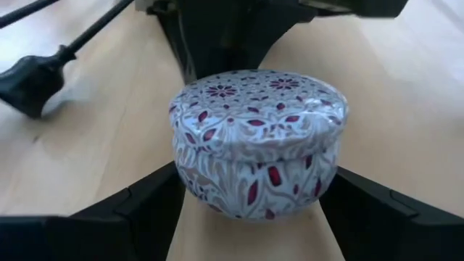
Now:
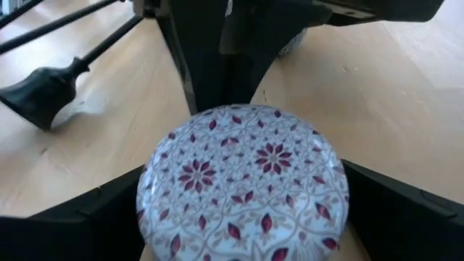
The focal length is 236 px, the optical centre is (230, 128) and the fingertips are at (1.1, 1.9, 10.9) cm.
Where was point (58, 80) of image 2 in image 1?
[46, 68]
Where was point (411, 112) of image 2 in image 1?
[373, 101]
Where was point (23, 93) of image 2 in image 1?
[12, 81]
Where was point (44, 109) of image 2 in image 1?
[34, 97]
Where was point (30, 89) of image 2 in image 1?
[19, 77]
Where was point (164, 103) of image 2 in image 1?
[153, 94]
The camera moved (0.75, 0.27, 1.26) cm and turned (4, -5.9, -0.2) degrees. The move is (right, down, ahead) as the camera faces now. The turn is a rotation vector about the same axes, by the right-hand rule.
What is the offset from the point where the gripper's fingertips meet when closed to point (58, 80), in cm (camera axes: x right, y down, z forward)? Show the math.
In image 1: (46, 68)
Lens distortion: small
Corrected for the turn = (46, 68) rotated by (-4, 5.9, 0.2) degrees = (85, 88)
Disparity in x = 85 − 58 = 27 px
Pixels from centre = 85 − 230 = -145 px
Depth = (focal length × move right − pixels from centre × move ahead) ÷ disparity = (236 × 0.75 − (-145) × 1.26) ÷ 27 = (177 − (-182.7)) ÷ 27 = 359.7 ÷ 27 = 13.3 cm
Right of the camera = (x − centre x) × depth ÷ focal length = (58 − 230) × 13.3 ÷ 236 = -9.7 cm
Down from the camera = (y − centre y) × depth ÷ focal length = (80 − 128) × 13.3 ÷ 236 = -2.7 cm
From the fingertips = (right, down, depth) − fingertips = (-9.7, -2.7, 13.3) − (1.1, 1.9, 10.9) = (-10.8, -4.6, 2.4) cm
Between the fingers? no
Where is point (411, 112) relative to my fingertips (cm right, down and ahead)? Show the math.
In image 1: (373, 101)
Lens distortion: small
Corrected for the turn = (373, 101) rotated by (-4, 5.9, 0.2) degrees = (408, 117)
Disparity in y = 117 − 112 = 5 px, too small to triangulate
Estimated depth ≈ 13.3 cm
Right of the camera = (x − centre x) × depth ÷ focal length = (411 − 230) × 13.3 ÷ 236 = 10.2 cm
Down from the camera = (y − centre y) × depth ÷ focal length = (112 − 128) × 13.3 ÷ 236 = -0.9 cm
From the fingertips = (right, down, depth) − fingertips = (10.2, -0.9, 13.3) − (1.1, 1.9, 10.9) = (9.1, -2.8, 2.4) cm
Between the fingers? no
